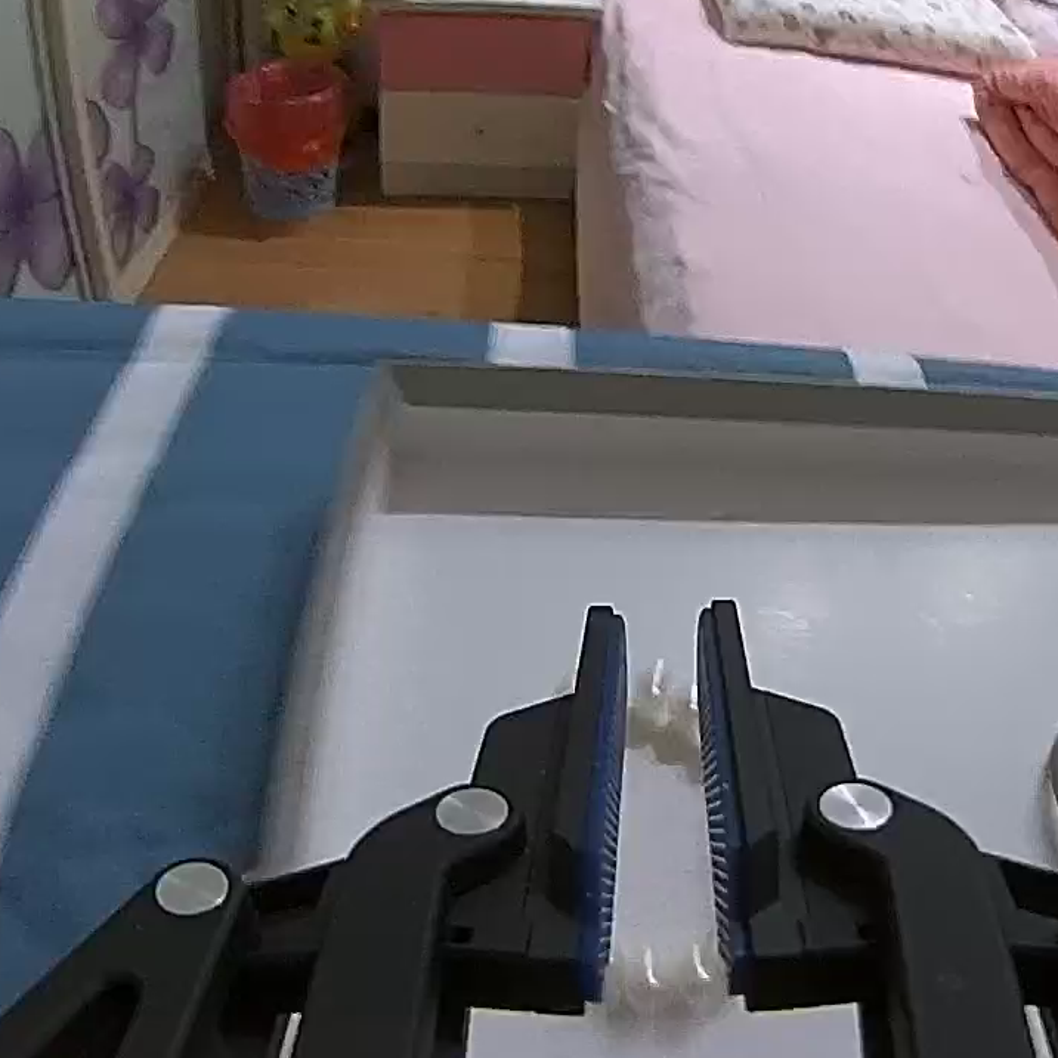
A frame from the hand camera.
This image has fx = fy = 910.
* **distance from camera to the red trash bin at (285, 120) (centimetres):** 164.3
